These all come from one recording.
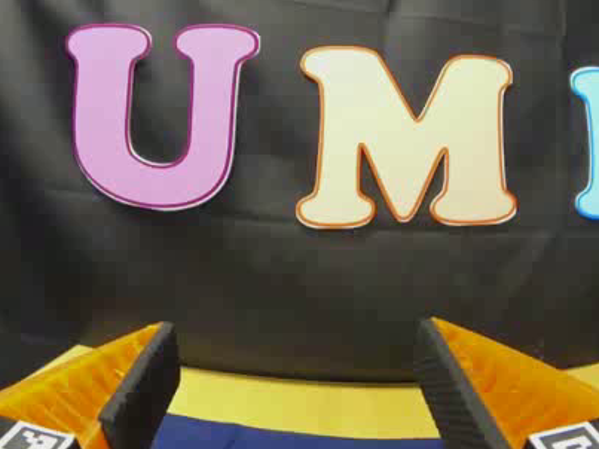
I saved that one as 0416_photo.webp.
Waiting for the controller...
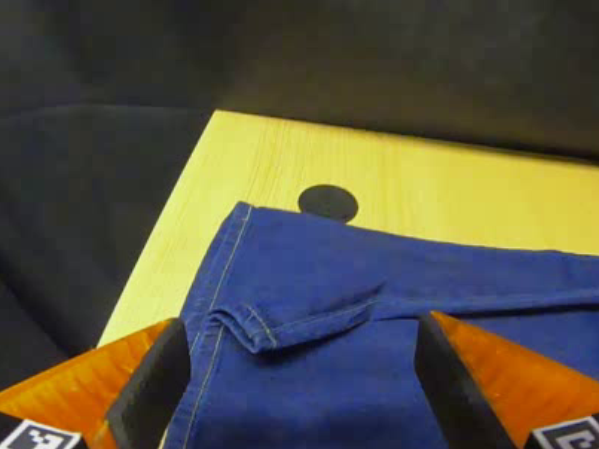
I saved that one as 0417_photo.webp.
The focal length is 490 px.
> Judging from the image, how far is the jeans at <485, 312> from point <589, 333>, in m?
~0.097 meters
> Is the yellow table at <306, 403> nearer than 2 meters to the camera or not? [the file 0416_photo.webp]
yes
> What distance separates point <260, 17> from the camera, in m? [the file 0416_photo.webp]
~0.604 meters
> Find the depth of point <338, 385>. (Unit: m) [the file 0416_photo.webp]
~0.738 meters
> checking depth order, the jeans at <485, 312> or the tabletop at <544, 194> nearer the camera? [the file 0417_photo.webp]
the jeans
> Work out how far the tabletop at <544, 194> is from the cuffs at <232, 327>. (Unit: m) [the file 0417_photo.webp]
~0.364 meters
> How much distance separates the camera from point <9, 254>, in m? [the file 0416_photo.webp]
~0.692 meters
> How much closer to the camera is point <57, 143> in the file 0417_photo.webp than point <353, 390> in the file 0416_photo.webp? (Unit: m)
0.206 meters
